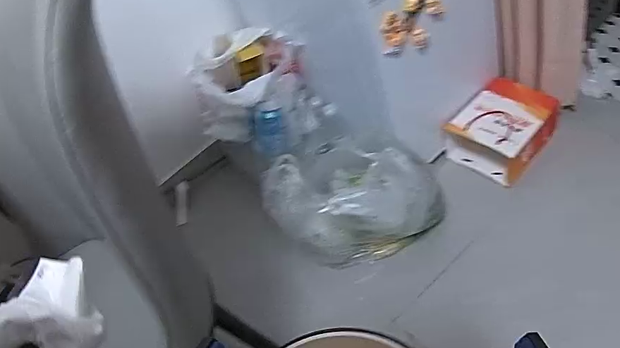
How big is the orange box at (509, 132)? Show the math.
Real span ~ 22.9 cm
Edges: (461, 109), (541, 147)
Span in the image = sqrt((541 - 461)**2 + (147 - 109)**2) = 89 px
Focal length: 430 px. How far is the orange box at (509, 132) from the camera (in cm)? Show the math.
Depth = focal length * real span / span in the image = 430 * 22.9 / 89 = 110.6 cm
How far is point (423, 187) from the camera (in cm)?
84.0
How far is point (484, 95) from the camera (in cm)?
111.2
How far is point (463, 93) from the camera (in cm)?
107.9
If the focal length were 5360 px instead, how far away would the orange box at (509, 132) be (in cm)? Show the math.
Depth = focal length * real span / span in the image = 5360 * 22.9 / 89 = 1379.1 cm
